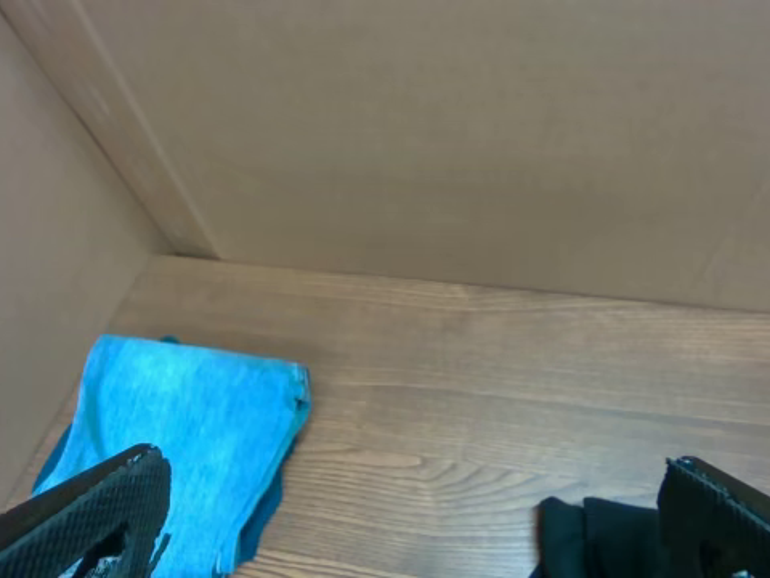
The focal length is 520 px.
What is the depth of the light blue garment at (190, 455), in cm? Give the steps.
Real span ≈ 21.8 cm
Opposite edges: (78, 409), (268, 487)
Span in pixels = sqrt((268 - 78)^2 + (487 - 409)^2) = 205 px
Distance = focal length * real span / span in pixels = 520 * 21.8 / 205 = 55.3 cm
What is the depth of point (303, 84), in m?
0.515
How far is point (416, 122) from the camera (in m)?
0.533
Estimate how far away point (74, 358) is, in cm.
69.2
